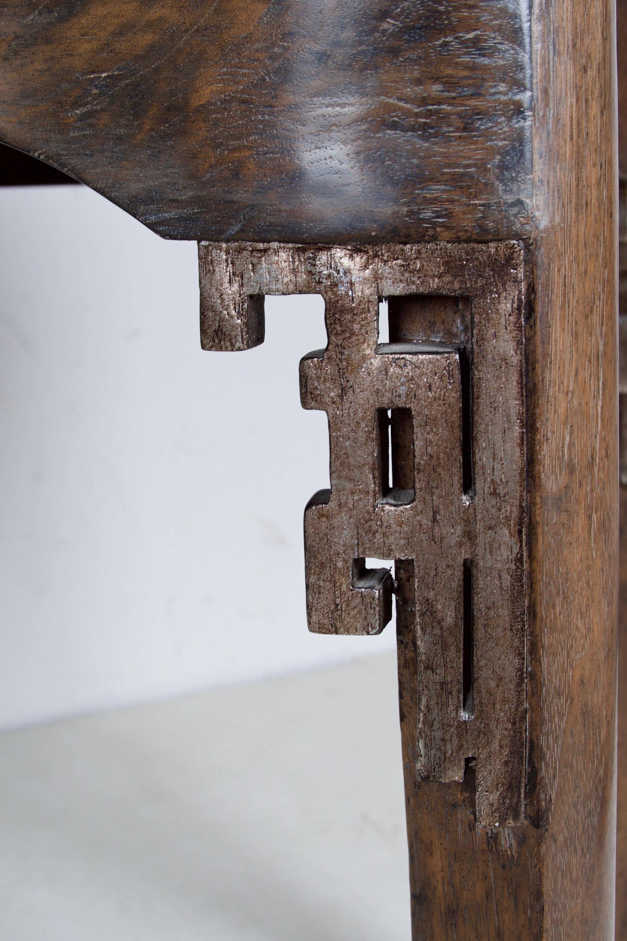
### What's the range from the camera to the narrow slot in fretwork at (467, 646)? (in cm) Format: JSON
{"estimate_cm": 41.5}

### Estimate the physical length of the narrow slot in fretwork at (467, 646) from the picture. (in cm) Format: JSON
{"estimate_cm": 4.0}

